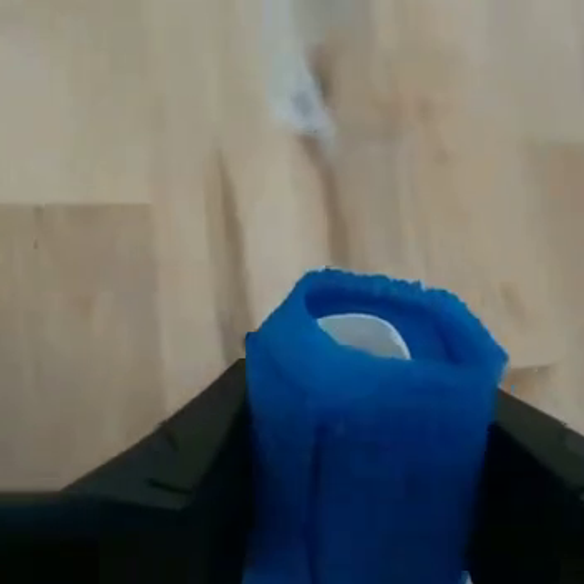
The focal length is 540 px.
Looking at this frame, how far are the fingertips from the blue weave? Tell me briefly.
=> roughly 1.5 inches
